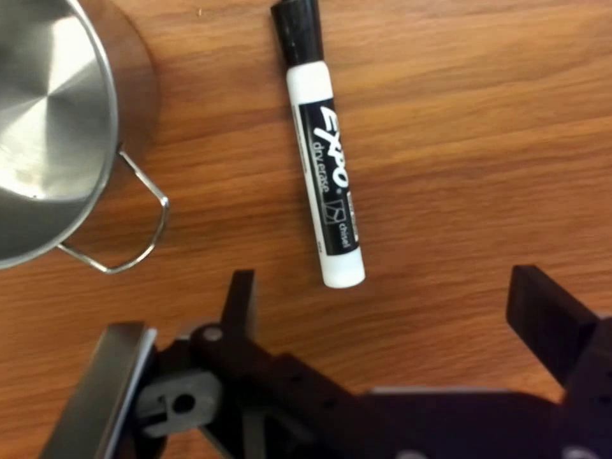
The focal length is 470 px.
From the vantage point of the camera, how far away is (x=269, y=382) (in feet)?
0.30

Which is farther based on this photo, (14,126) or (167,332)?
(167,332)

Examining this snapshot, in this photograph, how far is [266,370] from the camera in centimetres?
9.5

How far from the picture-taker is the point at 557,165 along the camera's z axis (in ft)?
0.71

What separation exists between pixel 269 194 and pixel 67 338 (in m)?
0.12

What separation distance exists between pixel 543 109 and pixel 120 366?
0.655ft

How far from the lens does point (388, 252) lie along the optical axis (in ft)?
0.72

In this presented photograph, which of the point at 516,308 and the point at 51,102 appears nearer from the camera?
the point at 516,308

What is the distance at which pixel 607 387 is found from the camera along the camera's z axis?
88 millimetres

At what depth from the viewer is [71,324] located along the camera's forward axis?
0.722 ft

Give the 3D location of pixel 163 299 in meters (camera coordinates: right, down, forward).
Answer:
(-0.067, 0.033, 0.220)

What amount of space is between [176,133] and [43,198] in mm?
64

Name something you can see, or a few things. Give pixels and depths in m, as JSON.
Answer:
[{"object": "black-and-white marker", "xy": [326, 172], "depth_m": 0.196}]

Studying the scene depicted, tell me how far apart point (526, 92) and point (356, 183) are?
8.4 centimetres

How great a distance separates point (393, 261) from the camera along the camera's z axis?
223 millimetres

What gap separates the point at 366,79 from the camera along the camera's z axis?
0.20m

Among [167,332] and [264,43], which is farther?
[167,332]

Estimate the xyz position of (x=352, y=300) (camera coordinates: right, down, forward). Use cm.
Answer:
(2.2, 3.5, 22.7)
